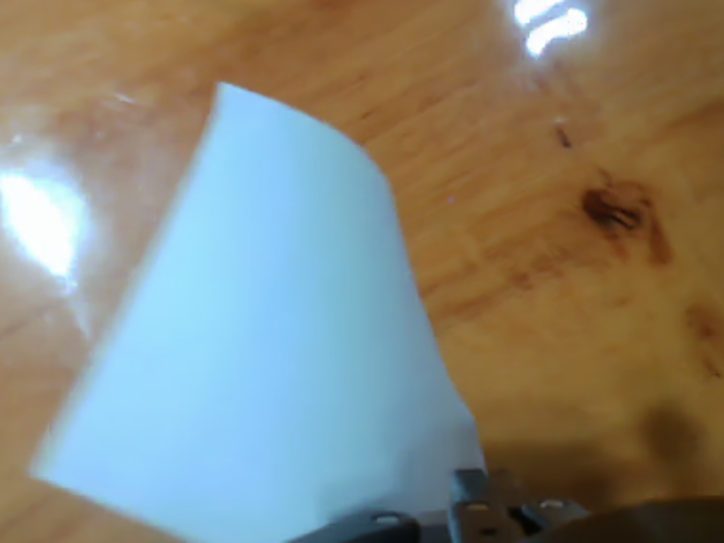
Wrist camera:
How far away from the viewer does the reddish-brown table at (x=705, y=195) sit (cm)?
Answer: 47.6 centimeters
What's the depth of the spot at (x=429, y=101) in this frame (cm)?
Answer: 45.2 centimeters
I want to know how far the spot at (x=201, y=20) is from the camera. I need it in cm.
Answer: 43.4 centimeters
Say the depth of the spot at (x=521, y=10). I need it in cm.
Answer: 46.4 centimeters
